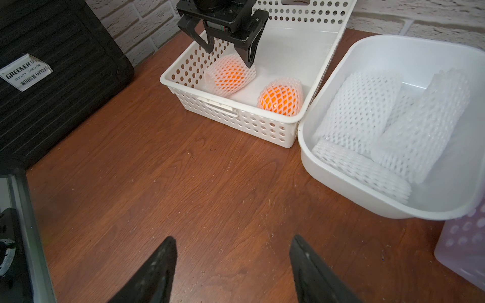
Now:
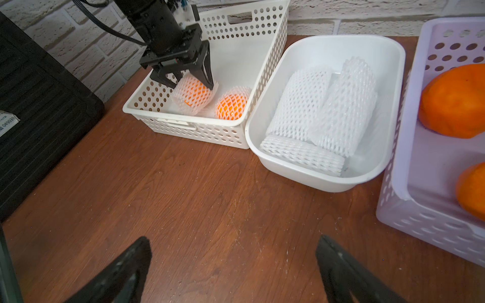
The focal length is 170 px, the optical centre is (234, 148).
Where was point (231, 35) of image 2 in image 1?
[280, 18]
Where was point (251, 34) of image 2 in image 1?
[303, 20]
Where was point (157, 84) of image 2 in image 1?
[196, 59]
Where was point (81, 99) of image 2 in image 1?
[113, 59]
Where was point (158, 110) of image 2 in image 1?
[193, 86]
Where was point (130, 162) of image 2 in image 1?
[158, 136]
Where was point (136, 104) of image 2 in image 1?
[173, 77]
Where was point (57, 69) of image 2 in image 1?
[94, 23]
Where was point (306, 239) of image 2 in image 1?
[346, 261]
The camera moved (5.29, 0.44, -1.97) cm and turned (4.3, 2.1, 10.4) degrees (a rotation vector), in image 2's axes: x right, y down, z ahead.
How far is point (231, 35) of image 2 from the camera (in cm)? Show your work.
In image 1: (280, 18)
Lens distortion: small, but non-square pixels can throw off triangulation
Depth ≈ 46.2 cm
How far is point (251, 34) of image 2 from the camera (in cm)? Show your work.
In image 1: (303, 20)
Lens distortion: small, but non-square pixels can throw off triangulation
Depth ≈ 44.0 cm
